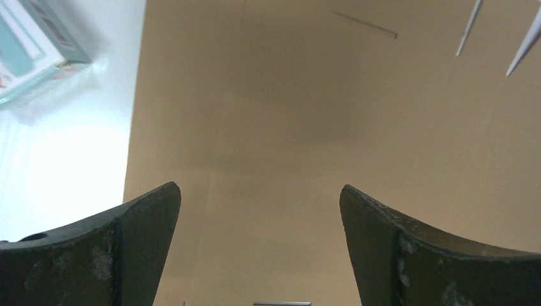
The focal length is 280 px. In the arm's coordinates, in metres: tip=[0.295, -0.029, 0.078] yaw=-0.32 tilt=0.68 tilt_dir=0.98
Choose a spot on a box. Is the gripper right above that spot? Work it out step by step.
Box: pixel (42, 53)
Where the gripper would land: (243, 156)
Gap right in the picture ≈ -0.110 m
Gap up in the picture ≈ 0.069 m
Picture right, in the arm's axes = (cos(yaw), sin(yaw)) = (cos(-0.32), sin(-0.32)) = (0.949, -0.315)
Picture up, in the arm's axes = (-sin(yaw), cos(yaw)) = (0.315, 0.949)
Move = gap right × picture right + gap up × picture up = -0.110 × (0.949, -0.315) + 0.069 × (0.315, 0.949) = (-0.083, 0.100) m
Target = tip + move = (0.295, -0.029) + (-0.083, 0.100) = (0.212, 0.071) m
Length of the move = √((-0.083)² + 0.100²) = 0.130 m
Lined up (within 0.02 m)? 0.130 ≥ 0.02, so no
